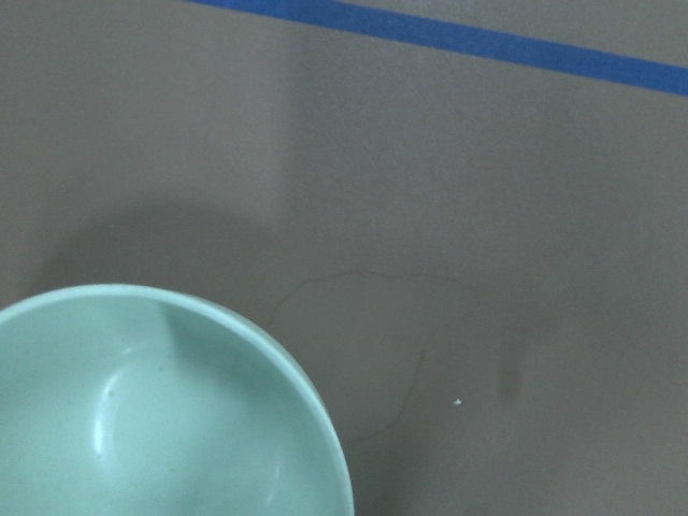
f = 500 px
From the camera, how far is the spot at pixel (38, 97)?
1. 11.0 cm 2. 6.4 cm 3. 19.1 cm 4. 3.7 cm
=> 3.
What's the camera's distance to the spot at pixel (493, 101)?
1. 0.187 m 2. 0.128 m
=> 1.
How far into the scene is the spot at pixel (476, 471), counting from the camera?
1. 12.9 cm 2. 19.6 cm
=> 2.
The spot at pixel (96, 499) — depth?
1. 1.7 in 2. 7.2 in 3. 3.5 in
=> 2.
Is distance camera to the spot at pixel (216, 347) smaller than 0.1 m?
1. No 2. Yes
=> 1.
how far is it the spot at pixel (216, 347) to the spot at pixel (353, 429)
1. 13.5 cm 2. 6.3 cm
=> 2.
